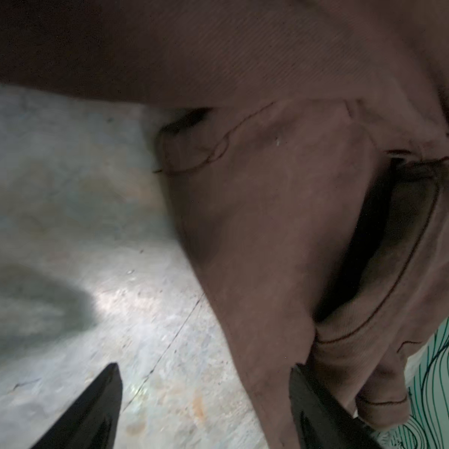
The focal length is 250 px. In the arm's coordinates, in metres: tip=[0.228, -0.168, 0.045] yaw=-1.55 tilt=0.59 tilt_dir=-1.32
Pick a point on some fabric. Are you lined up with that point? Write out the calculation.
Fabric: pixel (331, 162)
Going straight down, the gripper lands at: (159, 316)
Gap right in the picture ≈ 0.099 m
Gap up in the picture ≈ 0.066 m
Picture right, in the arm's axes = (cos(yaw), sin(yaw)) = (cos(-1.55), sin(-1.55)) = (0.021, -1.000)
Picture up, in the arm's axes = (-sin(yaw), cos(yaw)) = (1.000, 0.021)
Move = gap right × picture right + gap up × picture up = 0.099 × (0.021, -1.000) + 0.066 × (1.000, 0.021) = (0.068, -0.098) m
Target = tip + move = (0.228, -0.168) + (0.068, -0.098) = (0.296, -0.266) m
Length of the move = √(0.068² + (-0.098)²) = 0.119 m
Lined up (within 0.02 m)? 0.119 ≥ 0.02, so no
